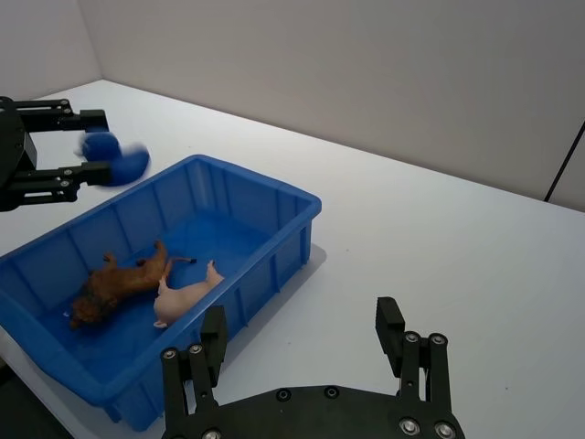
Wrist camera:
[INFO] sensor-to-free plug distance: free plug not visible
[INFO] the blue toy camera range: 276 mm
[INFO] brown animal position in the image: 119,283
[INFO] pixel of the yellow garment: not in the image
[INFO] pig in frame: yes
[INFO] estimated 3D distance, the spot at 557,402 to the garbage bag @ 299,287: not in frame
